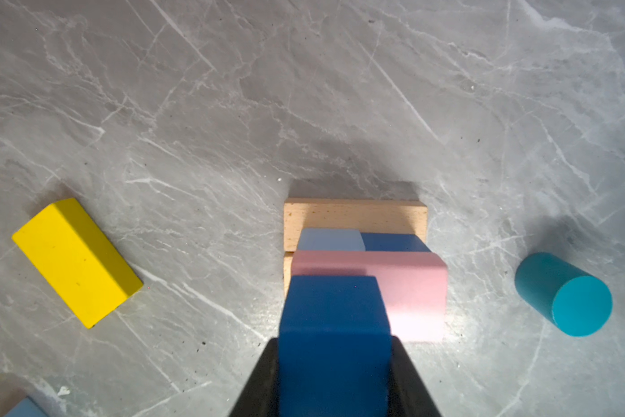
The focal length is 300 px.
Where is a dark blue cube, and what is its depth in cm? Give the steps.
Position in the image: (333, 352)
Edges: (278, 352), (391, 352)
Span in the image = 391 − 278 = 113 px
True span ≈ 3.0 cm
Distance = focal length × true span ÷ span in the image = 300 × 3.0 ÷ 113 = 8.0 cm
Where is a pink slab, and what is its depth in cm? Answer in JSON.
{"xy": [412, 291], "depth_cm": 11.4}
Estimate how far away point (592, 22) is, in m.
0.159
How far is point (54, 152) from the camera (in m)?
0.166
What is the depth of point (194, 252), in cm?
17.4
